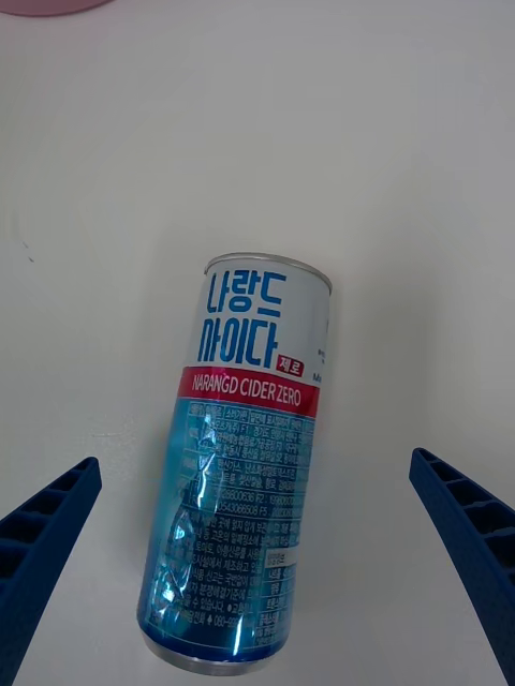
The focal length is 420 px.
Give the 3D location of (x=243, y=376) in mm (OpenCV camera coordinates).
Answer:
(-3, 10, 141)

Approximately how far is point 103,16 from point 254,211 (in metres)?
0.151

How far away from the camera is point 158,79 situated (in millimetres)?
227

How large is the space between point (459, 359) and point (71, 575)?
19.4 centimetres

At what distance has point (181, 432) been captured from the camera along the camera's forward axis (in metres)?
0.148

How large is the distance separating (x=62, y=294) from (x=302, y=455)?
13.7 cm

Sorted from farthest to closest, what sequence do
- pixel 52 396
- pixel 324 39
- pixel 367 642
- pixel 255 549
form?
pixel 324 39 → pixel 52 396 → pixel 367 642 → pixel 255 549

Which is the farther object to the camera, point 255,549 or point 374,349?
point 374,349

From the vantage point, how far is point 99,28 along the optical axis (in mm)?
235

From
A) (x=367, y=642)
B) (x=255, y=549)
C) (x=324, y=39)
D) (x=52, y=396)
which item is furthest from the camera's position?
(x=324, y=39)

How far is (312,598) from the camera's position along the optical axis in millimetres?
172

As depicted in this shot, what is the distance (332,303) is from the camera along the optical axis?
0.198m

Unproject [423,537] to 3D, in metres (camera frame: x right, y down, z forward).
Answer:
(0.072, 0.081, 0.176)

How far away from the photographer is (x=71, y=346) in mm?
196

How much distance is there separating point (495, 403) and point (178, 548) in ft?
0.483

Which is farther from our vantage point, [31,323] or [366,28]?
[366,28]

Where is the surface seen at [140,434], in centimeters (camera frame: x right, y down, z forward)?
(-5.0, 3.9, 18.7)

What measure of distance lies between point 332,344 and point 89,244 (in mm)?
127

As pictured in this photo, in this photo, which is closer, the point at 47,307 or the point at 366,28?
the point at 47,307

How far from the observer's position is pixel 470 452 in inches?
7.18

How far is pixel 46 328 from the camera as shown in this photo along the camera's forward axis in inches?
7.82

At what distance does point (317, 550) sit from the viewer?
0.176 meters

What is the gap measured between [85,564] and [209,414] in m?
0.096
